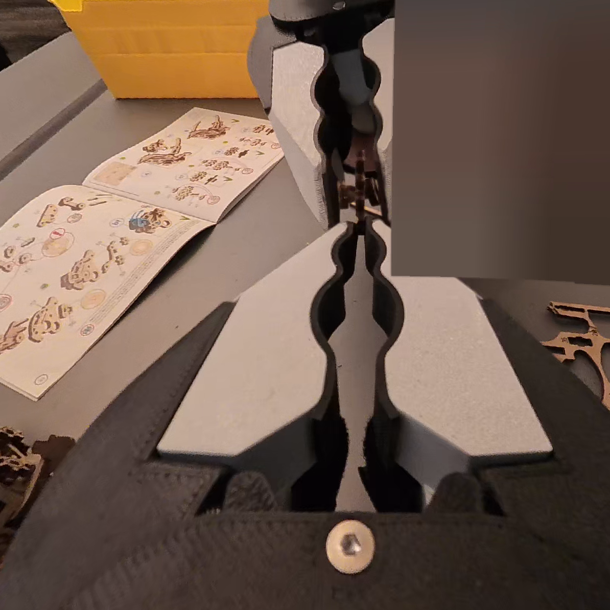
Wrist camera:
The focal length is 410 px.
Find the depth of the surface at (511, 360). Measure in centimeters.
About 7.7 centimeters
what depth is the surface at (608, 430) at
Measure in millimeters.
About 64 millimeters
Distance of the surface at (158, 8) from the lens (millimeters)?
About 386 millimeters
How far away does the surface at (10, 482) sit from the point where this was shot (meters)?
About 0.181 meters
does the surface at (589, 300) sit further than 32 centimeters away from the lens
No
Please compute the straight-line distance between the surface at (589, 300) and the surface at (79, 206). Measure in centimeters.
About 36.8 centimeters
